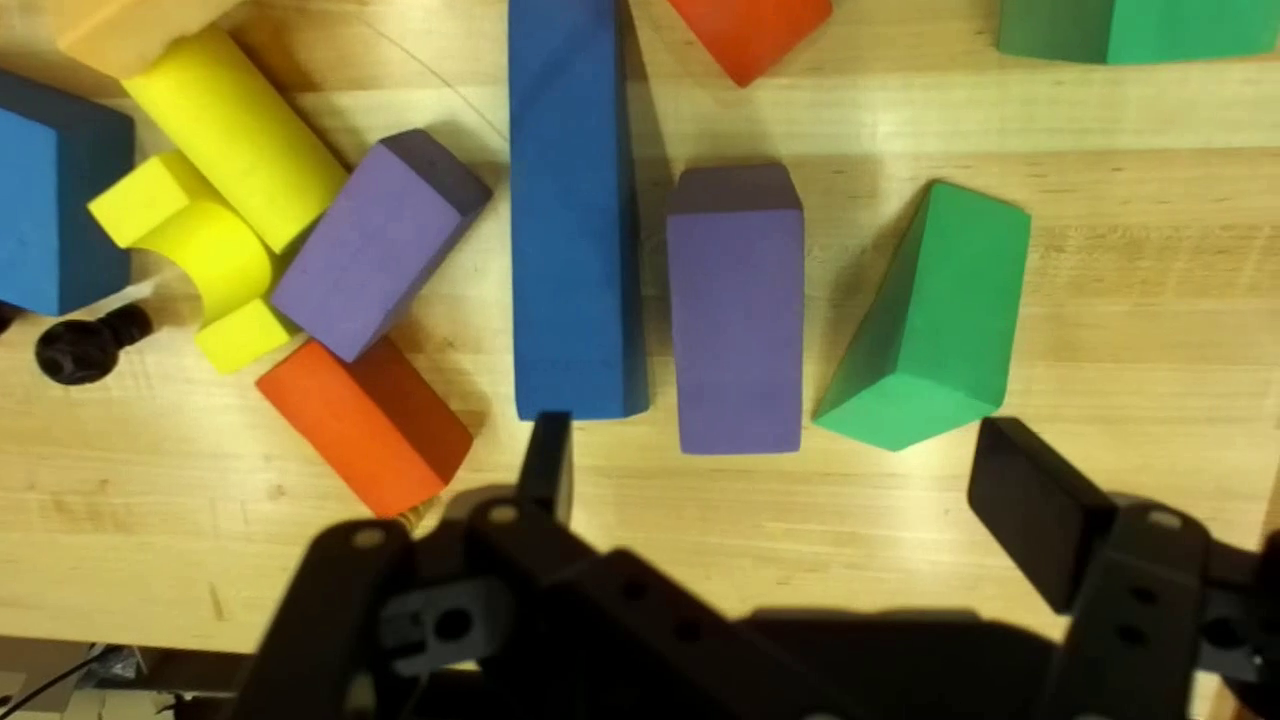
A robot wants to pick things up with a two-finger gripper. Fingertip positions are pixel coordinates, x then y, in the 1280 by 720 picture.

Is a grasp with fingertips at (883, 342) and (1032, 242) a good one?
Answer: No

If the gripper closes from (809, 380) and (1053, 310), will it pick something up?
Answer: No

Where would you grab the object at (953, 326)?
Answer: [[830, 322], [1020, 376]]

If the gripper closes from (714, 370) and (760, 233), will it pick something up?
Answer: No

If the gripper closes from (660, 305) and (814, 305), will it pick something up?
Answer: Yes

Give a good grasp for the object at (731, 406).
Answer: [[645, 309], [831, 302]]

